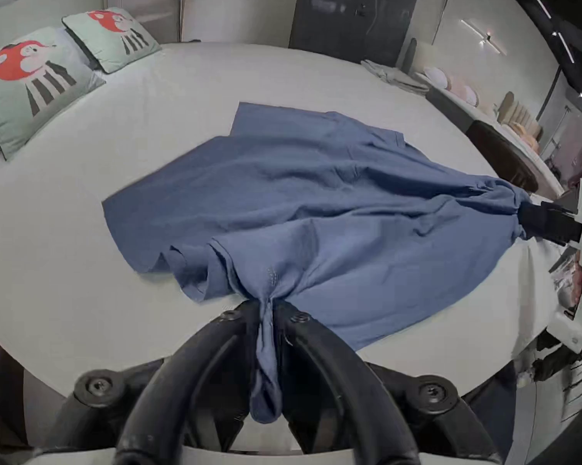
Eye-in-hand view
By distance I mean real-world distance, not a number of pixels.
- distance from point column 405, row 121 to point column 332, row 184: 18.5 inches
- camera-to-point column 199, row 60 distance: 23.2 inches
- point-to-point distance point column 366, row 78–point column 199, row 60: 28.0 inches
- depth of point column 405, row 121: 21.5 inches
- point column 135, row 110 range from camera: 13.2 inches
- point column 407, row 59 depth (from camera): 78.1 inches
